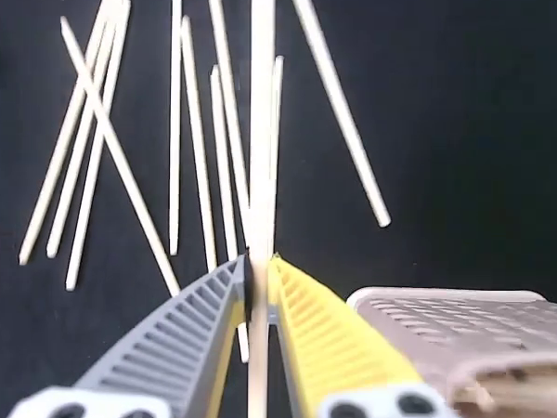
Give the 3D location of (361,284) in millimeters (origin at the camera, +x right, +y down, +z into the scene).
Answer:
(57, 52, 292)

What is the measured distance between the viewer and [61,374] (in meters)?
0.281

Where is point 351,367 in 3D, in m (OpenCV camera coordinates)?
(0.015, 0.033, 0.090)

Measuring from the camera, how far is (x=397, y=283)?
0.294 meters

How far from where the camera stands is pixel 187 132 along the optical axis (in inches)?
11.34

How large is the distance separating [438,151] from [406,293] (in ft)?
0.332

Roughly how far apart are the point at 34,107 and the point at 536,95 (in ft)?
1.144

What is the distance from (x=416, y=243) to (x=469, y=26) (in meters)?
0.158

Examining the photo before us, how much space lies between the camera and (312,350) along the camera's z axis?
0.097 metres

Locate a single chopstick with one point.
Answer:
[262,125]

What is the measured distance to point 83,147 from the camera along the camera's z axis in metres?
0.285

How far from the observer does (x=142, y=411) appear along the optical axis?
0.235ft

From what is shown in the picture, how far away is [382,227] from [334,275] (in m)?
0.047

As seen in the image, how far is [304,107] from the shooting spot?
0.293 m

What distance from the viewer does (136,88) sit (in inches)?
11.33
